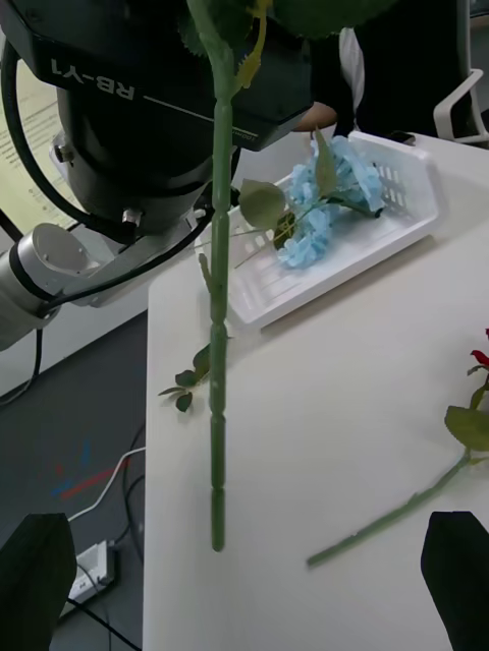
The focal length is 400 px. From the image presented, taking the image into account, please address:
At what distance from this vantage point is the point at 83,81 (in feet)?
0.473

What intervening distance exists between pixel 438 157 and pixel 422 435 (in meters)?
0.621

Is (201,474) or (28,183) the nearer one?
(201,474)

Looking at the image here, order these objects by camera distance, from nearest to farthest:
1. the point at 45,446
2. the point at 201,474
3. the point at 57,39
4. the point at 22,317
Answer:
1. the point at 57,39
2. the point at 22,317
3. the point at 201,474
4. the point at 45,446

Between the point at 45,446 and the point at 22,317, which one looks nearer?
the point at 22,317

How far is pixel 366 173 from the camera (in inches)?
25.08

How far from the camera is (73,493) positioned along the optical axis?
174.7 cm

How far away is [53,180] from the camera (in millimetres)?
1703

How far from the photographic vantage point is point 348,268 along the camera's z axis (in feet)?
1.934

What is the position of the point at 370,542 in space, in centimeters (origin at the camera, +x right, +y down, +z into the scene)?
(11.4, 18.8, 34.5)

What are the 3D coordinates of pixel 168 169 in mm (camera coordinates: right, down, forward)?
(-34, -77, 194)

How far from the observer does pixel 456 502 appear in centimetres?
33.4

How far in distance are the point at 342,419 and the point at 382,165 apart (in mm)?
462

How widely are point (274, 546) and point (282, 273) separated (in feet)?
1.520

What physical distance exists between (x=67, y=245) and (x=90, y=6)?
24.2cm

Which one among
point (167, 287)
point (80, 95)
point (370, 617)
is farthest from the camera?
point (167, 287)

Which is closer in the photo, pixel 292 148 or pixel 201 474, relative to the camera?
pixel 201 474

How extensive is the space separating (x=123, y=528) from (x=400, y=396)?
4.505 feet

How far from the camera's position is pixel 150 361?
745 millimetres

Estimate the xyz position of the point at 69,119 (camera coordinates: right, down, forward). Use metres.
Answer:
(-0.076, -0.094, 0.179)

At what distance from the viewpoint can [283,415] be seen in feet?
1.625

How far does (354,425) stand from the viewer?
43.7cm

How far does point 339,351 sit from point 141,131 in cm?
41.4
